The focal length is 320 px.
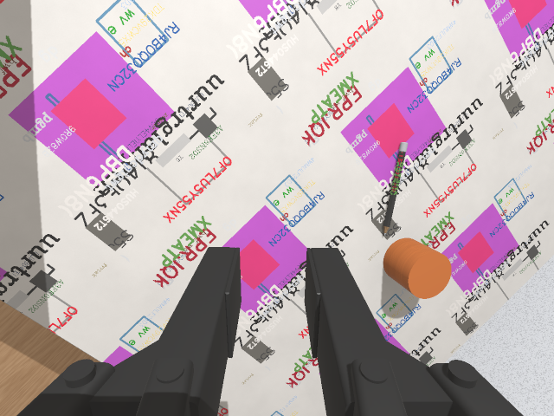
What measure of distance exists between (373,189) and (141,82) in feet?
0.899

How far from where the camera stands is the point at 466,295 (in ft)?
1.512

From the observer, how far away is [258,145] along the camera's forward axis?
338 millimetres

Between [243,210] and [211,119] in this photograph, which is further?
[243,210]

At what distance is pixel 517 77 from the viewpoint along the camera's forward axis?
0.396 m

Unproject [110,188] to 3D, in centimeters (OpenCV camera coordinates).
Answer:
(-16.3, -1.9, 31.3)

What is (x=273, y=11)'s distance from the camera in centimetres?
31.2

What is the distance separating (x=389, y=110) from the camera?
1.197 ft

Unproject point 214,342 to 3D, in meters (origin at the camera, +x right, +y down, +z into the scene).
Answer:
(-0.013, 0.028, 0.066)

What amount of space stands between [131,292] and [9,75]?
0.742ft

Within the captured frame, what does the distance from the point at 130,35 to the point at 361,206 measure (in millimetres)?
296

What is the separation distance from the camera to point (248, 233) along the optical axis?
35.8 cm

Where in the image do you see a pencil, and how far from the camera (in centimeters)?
(395, 185), 38.1 centimeters

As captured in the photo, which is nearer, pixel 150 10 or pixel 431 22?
pixel 150 10

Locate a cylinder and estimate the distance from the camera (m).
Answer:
(417, 268), 0.363 m

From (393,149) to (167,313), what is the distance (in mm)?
321

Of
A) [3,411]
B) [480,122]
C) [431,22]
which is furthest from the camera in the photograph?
[3,411]

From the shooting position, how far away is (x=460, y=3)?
35.6 centimetres

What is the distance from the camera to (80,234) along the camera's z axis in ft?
1.035
